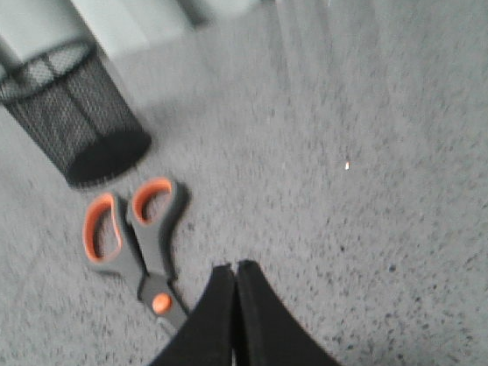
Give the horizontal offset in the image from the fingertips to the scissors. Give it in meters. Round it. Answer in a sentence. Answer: The left-right offset of the scissors with respect to the end effector is 0.06 m to the left.
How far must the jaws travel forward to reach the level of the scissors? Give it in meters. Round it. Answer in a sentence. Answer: The scissors lies ahead of the gripper tips, along the gripper axis, by 0.13 m.
